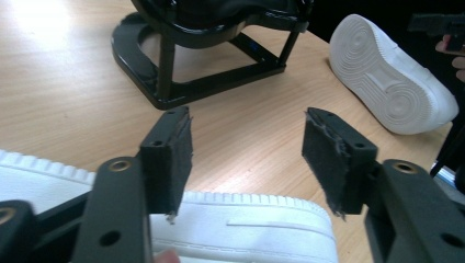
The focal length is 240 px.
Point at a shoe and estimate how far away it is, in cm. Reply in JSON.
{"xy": [409, 101], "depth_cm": 36.9}
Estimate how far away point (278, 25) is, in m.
0.330
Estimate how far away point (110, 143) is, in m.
0.239
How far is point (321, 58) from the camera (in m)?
0.543
